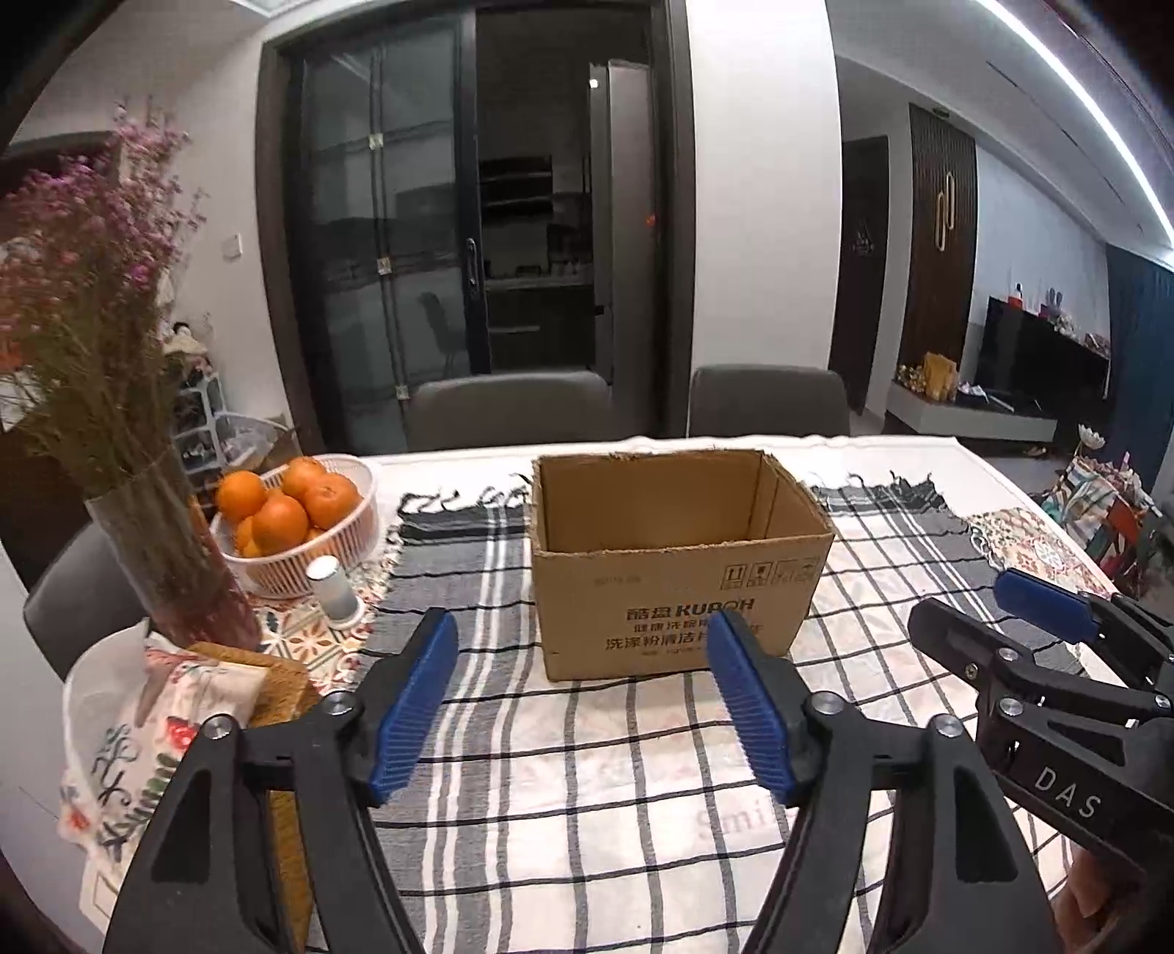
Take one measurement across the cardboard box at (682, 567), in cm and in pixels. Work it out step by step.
Physical span ≈ 20.2 cm
Edges: (676, 453), (689, 668)
Apparent span = √((689 − 676)² + (668 − 453)²) = 215 px
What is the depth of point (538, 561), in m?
0.303
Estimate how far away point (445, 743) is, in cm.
32.6
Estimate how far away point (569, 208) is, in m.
2.127
